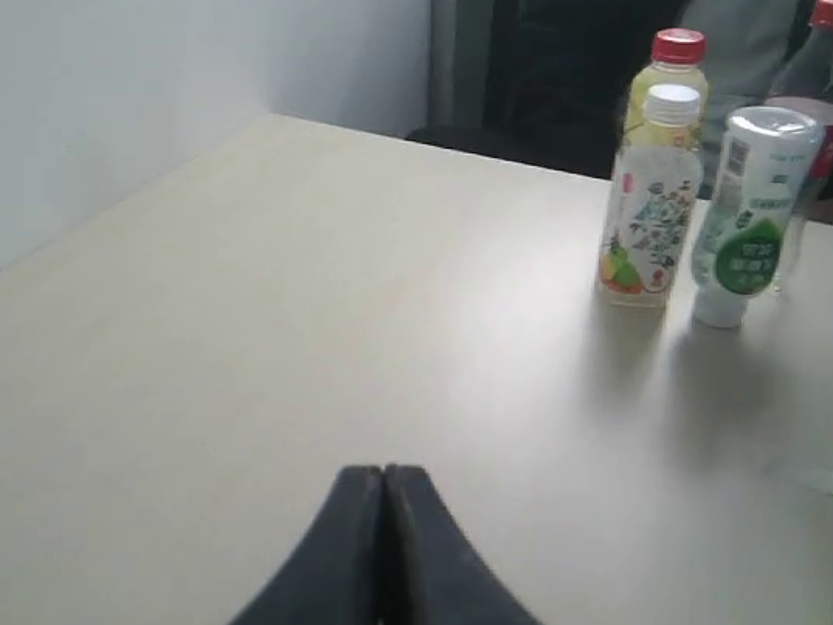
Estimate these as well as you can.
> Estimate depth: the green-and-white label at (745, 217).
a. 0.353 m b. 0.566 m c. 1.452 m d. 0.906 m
b.
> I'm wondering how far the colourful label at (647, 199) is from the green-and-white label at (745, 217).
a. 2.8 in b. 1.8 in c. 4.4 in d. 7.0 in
a.
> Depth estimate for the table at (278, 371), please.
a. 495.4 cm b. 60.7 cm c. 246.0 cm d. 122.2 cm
b.
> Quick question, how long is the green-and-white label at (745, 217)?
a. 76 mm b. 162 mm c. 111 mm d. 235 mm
c.
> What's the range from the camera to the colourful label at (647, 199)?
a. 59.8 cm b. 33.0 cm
a.
